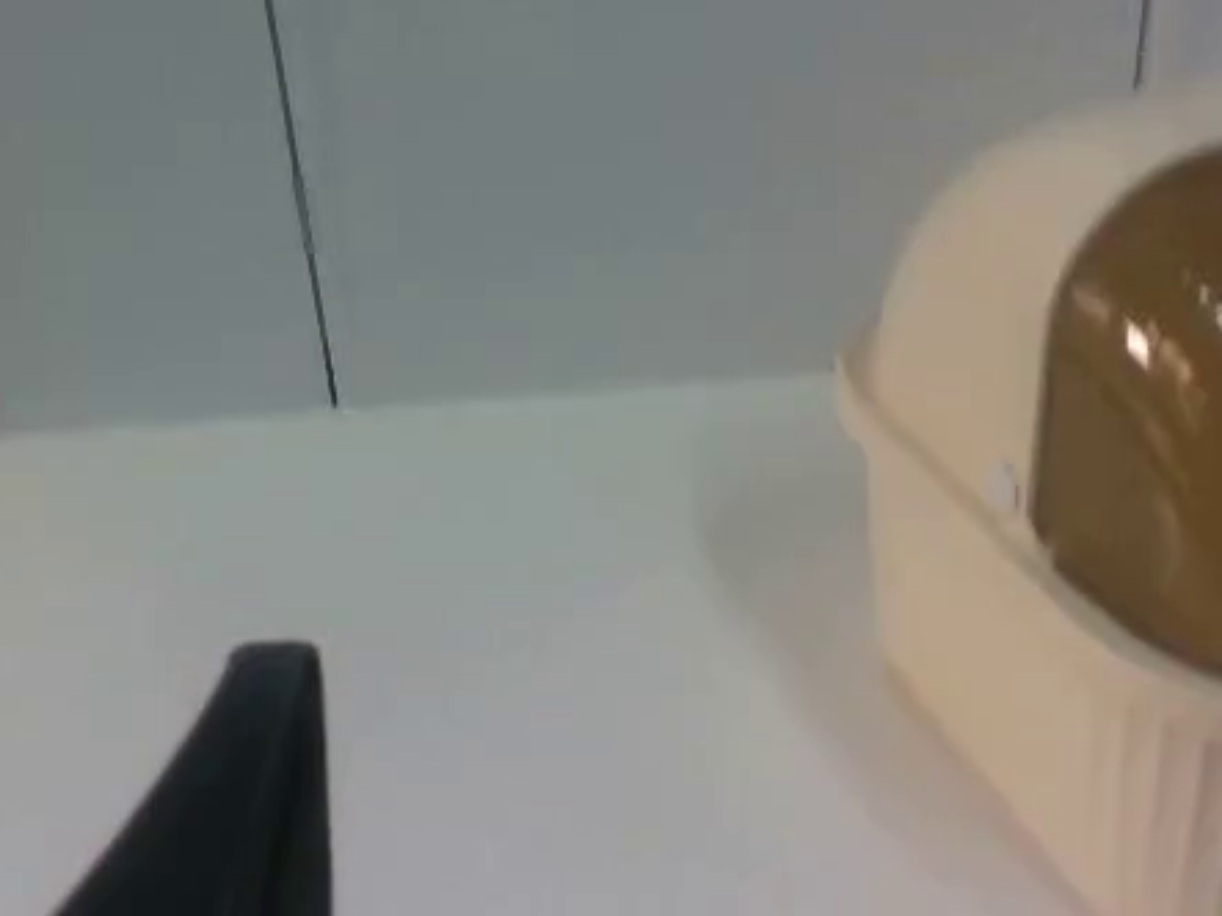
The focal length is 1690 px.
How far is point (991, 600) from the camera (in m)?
0.568
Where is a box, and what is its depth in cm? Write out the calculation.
Location: (1016, 533)
Endpoints: (1037, 128), (1037, 842)
Apparent size = 842 - 128 = 714 px
Physical size ≈ 24.6 cm
Distance from the camera = focal length · physical size / apparent size = 1690 · 24.6 / 714 = 58.2 cm
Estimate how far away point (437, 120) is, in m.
0.812
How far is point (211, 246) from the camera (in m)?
0.851
